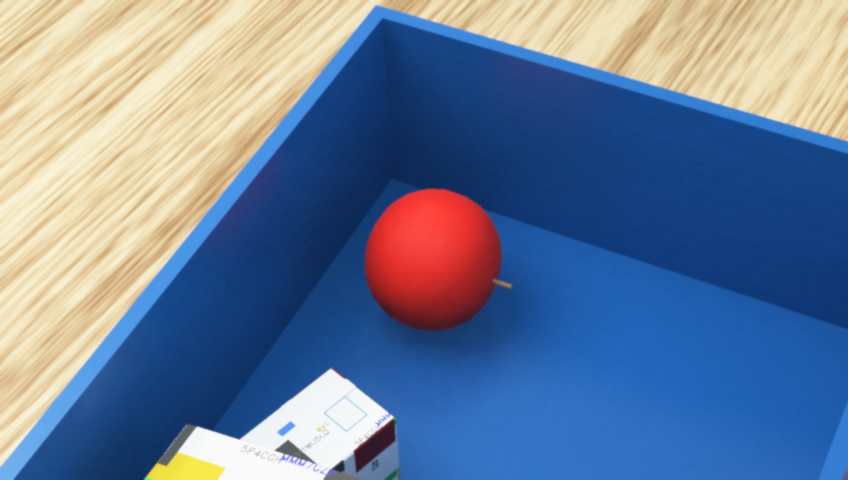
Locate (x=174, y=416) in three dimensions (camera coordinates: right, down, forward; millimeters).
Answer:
(-116, 82, 712)

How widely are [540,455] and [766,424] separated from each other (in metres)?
0.11

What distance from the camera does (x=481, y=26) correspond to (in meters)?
0.97

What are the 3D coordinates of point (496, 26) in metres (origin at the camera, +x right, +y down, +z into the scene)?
(0.046, -0.136, 0.973)

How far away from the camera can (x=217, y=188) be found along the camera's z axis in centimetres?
87.9

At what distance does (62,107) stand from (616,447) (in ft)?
1.34

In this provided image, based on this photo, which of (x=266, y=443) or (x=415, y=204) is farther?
(x=415, y=204)

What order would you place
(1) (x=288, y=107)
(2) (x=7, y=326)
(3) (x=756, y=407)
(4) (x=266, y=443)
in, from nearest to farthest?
(4) (x=266, y=443) < (3) (x=756, y=407) < (2) (x=7, y=326) < (1) (x=288, y=107)

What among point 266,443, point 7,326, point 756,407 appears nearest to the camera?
point 266,443

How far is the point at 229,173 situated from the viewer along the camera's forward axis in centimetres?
88.7

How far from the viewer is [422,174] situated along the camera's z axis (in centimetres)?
86.0

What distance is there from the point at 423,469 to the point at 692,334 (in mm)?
162

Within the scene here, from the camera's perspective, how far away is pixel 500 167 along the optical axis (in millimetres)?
827

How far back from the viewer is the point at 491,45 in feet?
2.53

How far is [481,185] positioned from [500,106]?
6.3 cm

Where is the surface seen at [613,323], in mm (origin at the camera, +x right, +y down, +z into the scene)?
(99, 44, 797)

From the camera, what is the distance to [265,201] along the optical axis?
0.73 metres

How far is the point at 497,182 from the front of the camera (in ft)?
2.74

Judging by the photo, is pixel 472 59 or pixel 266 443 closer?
pixel 266 443

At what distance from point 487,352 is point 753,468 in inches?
5.74

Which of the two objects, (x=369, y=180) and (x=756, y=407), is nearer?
(x=756, y=407)

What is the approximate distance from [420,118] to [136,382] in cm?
24.1

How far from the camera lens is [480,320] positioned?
0.80m
